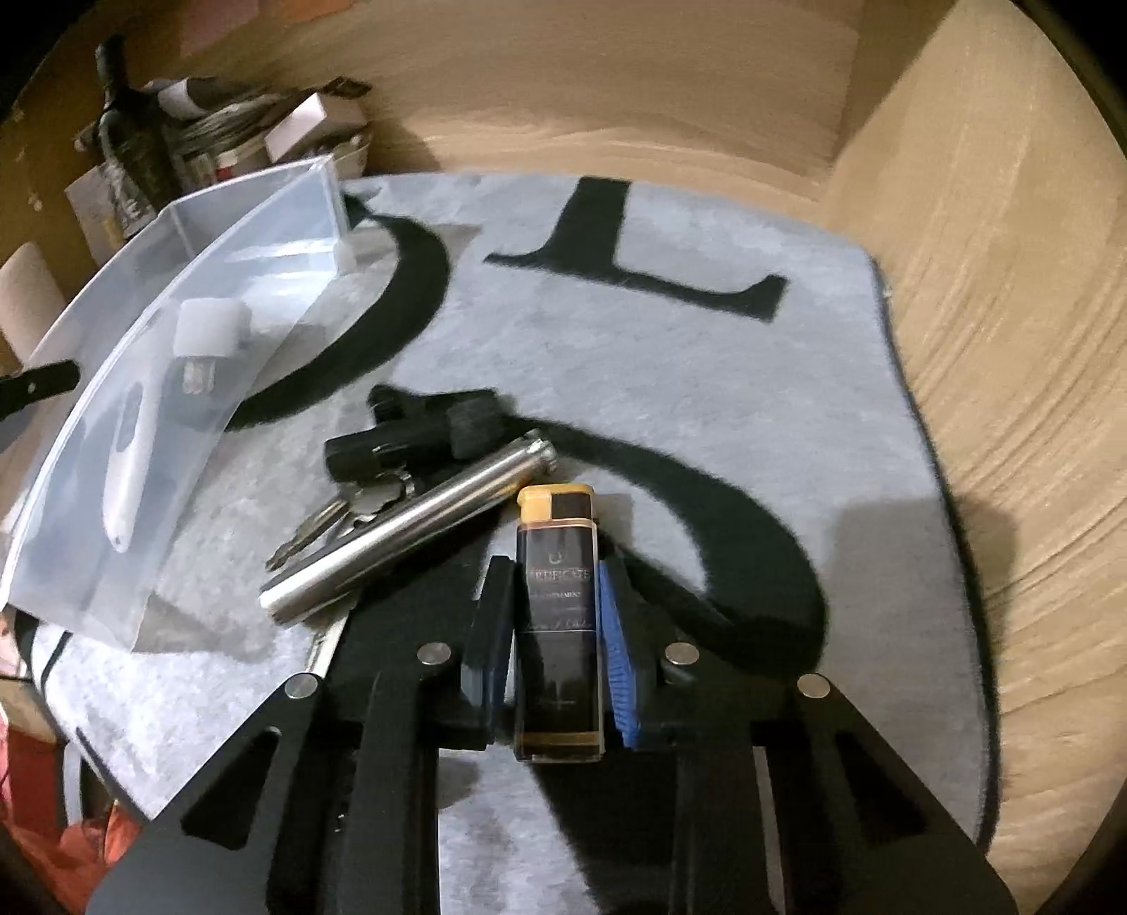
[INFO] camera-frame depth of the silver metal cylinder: 11 cm
